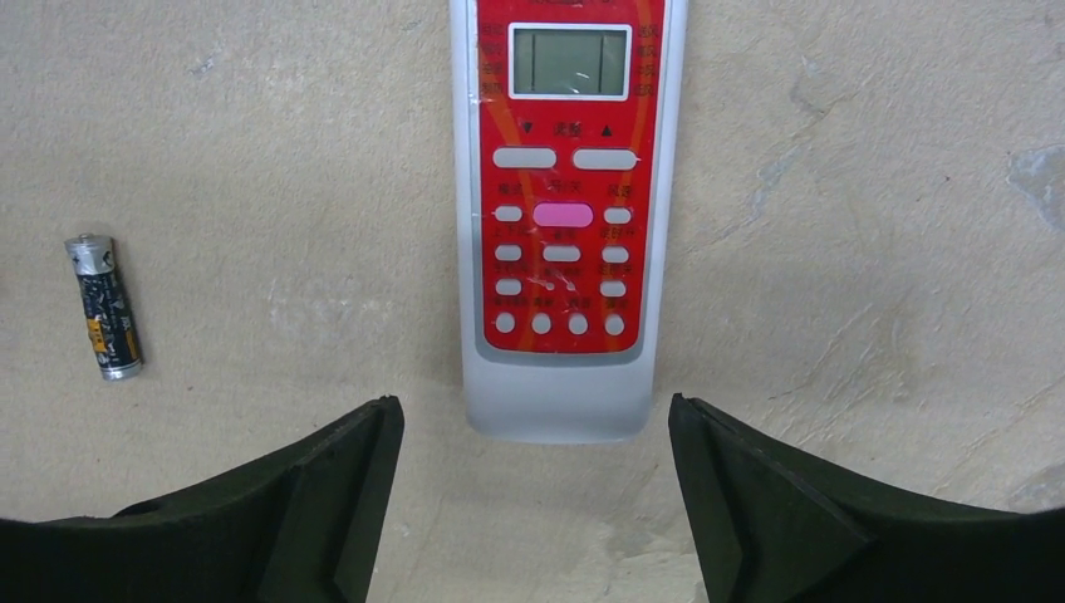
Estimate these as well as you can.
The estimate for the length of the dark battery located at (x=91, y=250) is 4.3 centimetres.
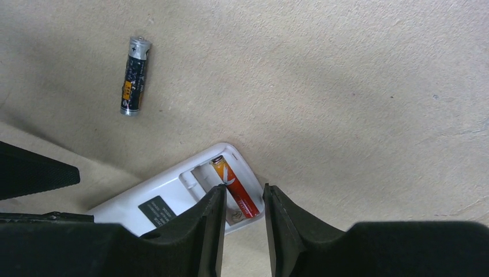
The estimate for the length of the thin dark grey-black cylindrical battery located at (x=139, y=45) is 4.2 centimetres.
